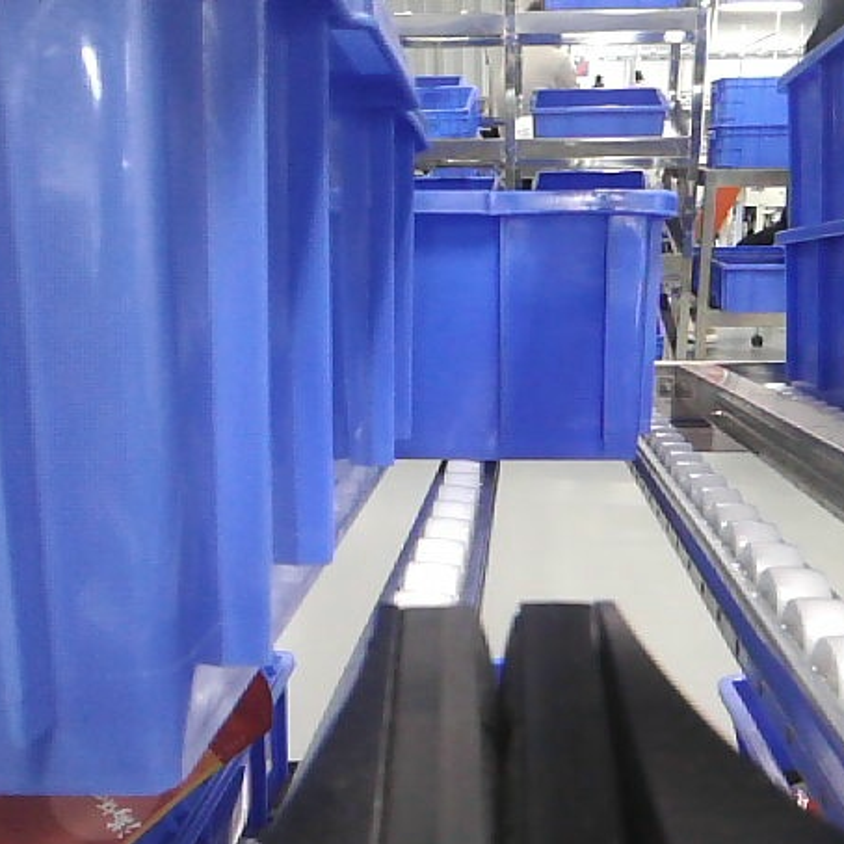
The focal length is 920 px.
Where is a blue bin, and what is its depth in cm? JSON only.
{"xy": [532, 279], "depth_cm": 58.4}
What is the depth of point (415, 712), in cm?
8.9
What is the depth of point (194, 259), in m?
0.198
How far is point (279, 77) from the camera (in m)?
0.257
